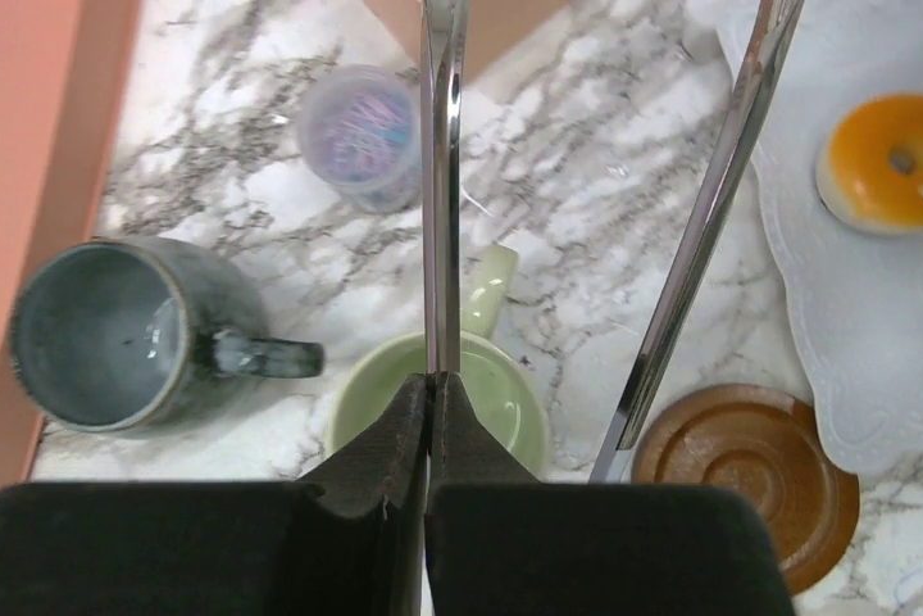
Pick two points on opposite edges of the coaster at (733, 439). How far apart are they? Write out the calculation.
True size: about 10.7 cm
Edge pixels: (669, 407), (851, 534)
Size in the image = sqrt((851 - 669)^2 + (534 - 407)^2) = 222 px
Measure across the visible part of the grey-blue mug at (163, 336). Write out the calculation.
True size: about 8.1 cm
Edge pixels: (144, 237), (181, 423)
Size in the image = sqrt((181 - 144)^2 + (423 - 237)^2) = 190 px
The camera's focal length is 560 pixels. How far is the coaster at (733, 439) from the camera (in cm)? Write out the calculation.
Distance from the camera = focal length * true size / size in the image = 560 * 10.7 / 222 = 27.0 cm
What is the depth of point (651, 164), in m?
0.300
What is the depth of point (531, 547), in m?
0.032
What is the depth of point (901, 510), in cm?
28.1
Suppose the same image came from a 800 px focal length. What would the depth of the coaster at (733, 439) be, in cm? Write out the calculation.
Distance from the camera = focal length * true size / size in the image = 800 * 10.7 / 222 = 38.6 cm
